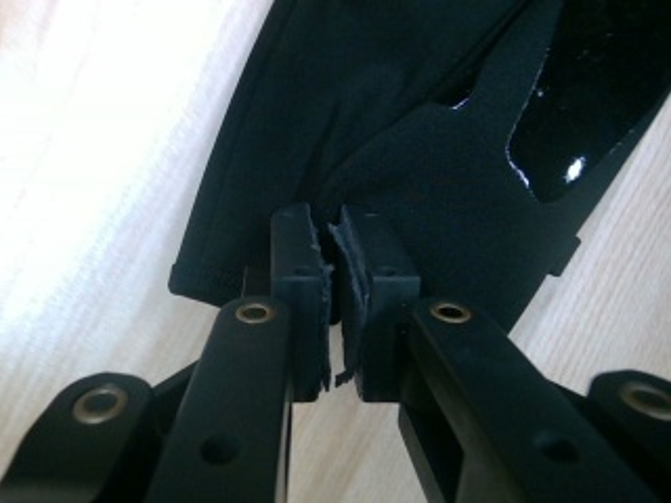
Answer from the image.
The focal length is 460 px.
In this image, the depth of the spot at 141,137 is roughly 5.7 inches.
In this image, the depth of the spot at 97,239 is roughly 5.5 inches.
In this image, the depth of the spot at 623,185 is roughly 6.3 inches.
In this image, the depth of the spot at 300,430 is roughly 5.5 inches.
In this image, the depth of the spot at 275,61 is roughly 5.3 inches.
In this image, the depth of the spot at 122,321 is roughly 5.4 inches.
